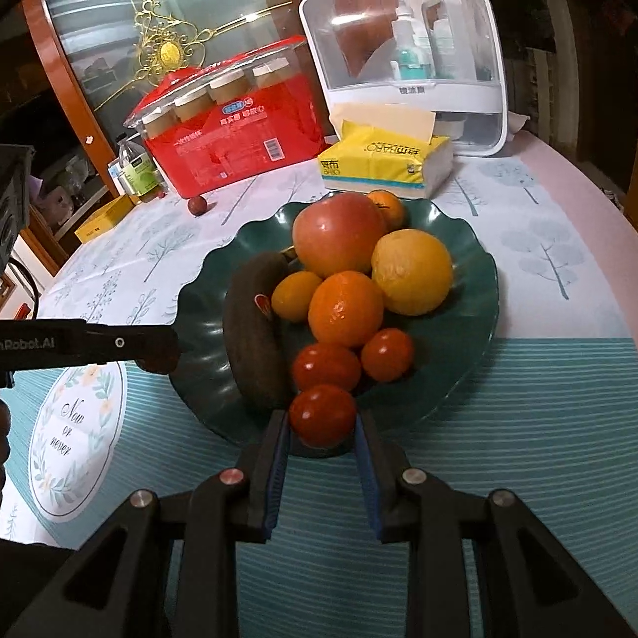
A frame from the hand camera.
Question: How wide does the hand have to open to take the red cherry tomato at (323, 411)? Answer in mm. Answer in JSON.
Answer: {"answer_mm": 27}

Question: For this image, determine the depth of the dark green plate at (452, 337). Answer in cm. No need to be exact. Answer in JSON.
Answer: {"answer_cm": 16}

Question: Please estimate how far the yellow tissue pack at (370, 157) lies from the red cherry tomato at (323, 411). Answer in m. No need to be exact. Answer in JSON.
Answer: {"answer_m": 0.27}

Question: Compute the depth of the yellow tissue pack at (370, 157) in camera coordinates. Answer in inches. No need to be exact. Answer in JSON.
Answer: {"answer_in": 11}

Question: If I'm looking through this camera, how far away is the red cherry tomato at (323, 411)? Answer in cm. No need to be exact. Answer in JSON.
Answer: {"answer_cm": 11}

